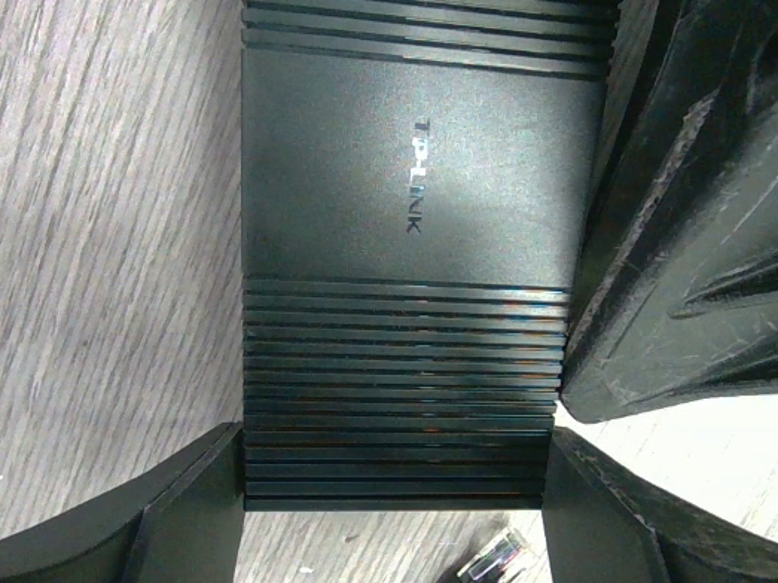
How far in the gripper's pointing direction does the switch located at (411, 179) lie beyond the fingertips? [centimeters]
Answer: 1.8
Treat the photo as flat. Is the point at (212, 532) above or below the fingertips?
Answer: below
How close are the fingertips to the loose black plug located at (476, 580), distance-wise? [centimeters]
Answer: 5.9
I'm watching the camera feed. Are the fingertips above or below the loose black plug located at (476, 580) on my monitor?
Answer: above
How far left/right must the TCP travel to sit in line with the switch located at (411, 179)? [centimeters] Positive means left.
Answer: -0.5
